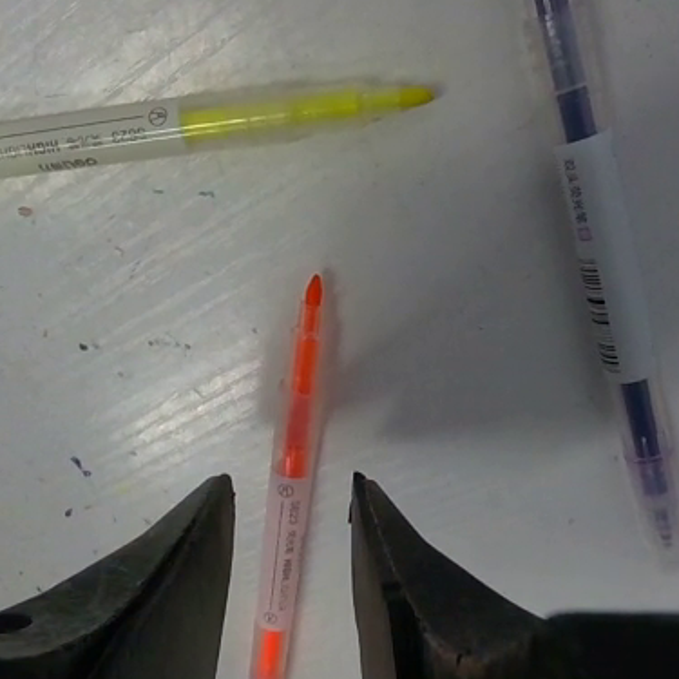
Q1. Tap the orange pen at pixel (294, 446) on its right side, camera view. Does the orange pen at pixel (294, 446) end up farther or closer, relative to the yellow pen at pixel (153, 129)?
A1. closer

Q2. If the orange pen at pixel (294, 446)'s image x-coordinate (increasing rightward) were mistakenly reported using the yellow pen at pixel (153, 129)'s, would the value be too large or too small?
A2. too small

